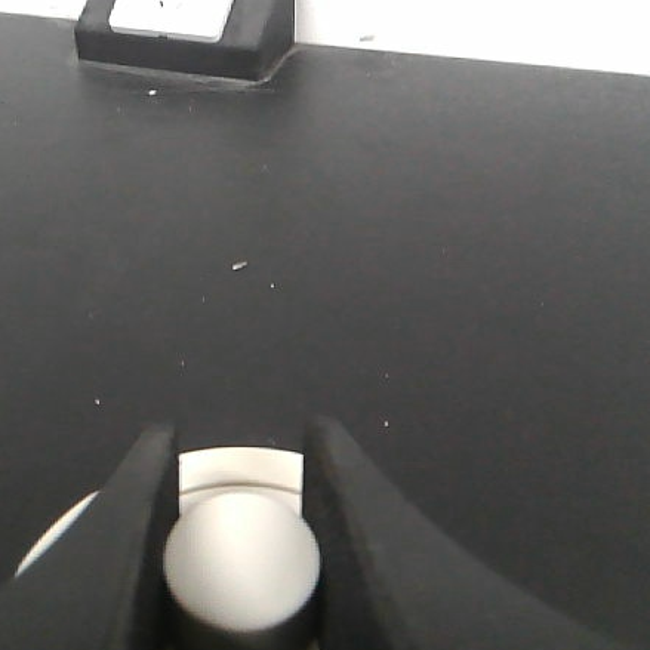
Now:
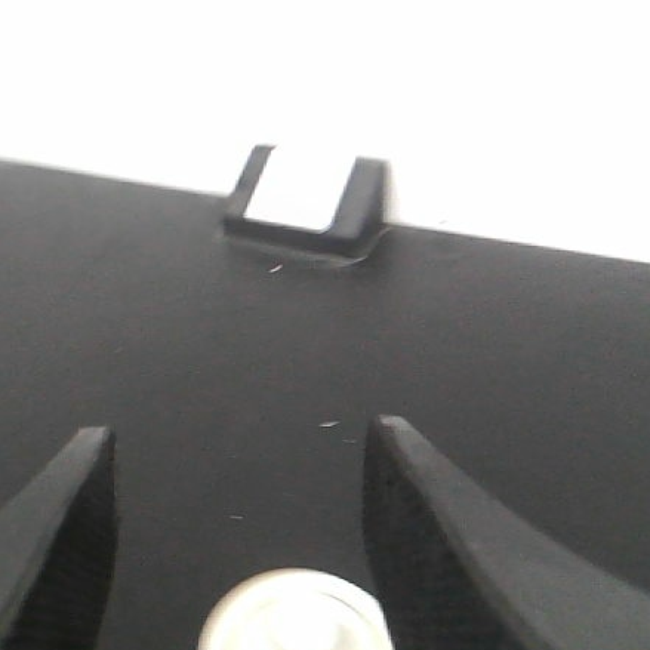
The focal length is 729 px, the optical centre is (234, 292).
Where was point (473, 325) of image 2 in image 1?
[423, 144]
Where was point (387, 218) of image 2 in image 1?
[297, 36]
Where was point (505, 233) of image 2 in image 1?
[448, 46]
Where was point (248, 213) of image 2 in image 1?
[109, 22]
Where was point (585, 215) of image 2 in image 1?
[552, 11]
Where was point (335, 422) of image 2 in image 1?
[244, 268]
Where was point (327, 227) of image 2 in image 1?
[218, 34]
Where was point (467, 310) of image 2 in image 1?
[412, 129]
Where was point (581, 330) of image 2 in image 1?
[564, 145]
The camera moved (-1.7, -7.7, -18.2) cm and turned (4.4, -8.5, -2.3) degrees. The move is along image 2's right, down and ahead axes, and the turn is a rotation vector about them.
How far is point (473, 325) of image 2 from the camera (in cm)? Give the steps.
Match in image 1: (423, 144)
Lens distortion: small
Without the rotation = (423, 144) rotated by (-4.4, 8.5, 2.3) degrees = (546, 206)
Shift in y = 206 − 325 = -119 px
Pixels from centre = 206 − 292 = -86 px
Depth = (focal length × move down − pixels from centre × move ahead) ÷ shift = (729 × (-7.7) − (-86) × (-18.2)) ÷ (-119) = (-5613.3 − 1565.2) ÷ (-119) = -7178.5 ÷ (-119) = 60.3 cm
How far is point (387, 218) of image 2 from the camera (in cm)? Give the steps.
Match in image 1: (297, 36)
Lens distortion: small
Without the rotation = (297, 36) rotated by (-4.4, 8.5, 2.3) degrees = (415, 97)
Shift in y = 97 − 218 = -121 px
Pixels from centre = 97 − 292 = -195 px
Depth = (focal length × move down − pixels from centre × move ahead) ÷ shift = (729 × (-7.7) − (-195) × (-18.2)) ÷ (-121) = (-5613.3 − 3549) ÷ (-121) = -9162.3 ÷ (-121) = 75.7 cm
